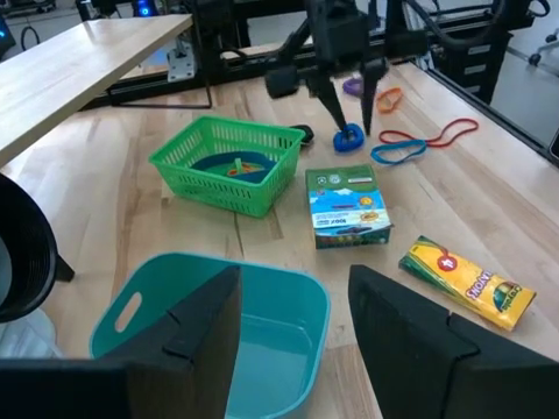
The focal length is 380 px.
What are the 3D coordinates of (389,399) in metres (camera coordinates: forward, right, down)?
(0.081, 0.024, 0.041)

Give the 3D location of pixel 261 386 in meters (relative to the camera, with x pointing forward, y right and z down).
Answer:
(0.272, -0.013, 0.129)

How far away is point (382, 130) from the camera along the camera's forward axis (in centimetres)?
52.5

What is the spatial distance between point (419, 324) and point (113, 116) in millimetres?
694

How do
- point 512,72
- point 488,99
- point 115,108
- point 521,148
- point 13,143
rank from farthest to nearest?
point 512,72 → point 488,99 → point 115,108 → point 521,148 → point 13,143

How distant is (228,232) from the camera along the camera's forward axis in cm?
40.1

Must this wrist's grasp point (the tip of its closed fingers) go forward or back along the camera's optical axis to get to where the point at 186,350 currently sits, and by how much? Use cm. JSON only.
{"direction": "back", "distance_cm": 5.2}

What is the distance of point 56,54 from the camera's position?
475 mm

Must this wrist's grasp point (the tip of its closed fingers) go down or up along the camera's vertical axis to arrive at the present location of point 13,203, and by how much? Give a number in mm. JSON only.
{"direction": "up", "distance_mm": 25}

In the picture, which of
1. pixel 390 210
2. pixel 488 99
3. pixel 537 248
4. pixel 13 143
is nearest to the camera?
pixel 13 143

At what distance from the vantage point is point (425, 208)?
15.71 inches

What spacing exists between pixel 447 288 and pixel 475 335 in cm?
26.1

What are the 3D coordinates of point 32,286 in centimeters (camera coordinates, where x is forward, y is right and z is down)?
(25.2, -17.2, 5.4)

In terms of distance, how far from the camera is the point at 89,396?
0.034 m

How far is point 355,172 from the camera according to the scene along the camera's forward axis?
411 mm

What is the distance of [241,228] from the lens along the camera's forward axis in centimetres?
40.4

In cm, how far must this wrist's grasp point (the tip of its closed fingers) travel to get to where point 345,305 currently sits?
22.3

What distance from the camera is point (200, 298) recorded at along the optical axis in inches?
3.13

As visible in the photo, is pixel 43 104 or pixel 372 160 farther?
pixel 372 160

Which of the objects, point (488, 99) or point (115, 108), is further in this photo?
point (488, 99)

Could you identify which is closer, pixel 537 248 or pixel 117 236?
pixel 537 248

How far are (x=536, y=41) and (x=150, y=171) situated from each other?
3.383m

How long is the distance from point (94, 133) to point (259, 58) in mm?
336

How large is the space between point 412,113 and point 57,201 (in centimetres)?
50.5

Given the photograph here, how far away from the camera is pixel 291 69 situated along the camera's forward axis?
1.430ft

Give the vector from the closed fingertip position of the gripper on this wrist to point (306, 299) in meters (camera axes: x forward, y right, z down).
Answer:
(0.170, 0.015, 0.047)

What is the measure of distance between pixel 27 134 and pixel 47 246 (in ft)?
0.363
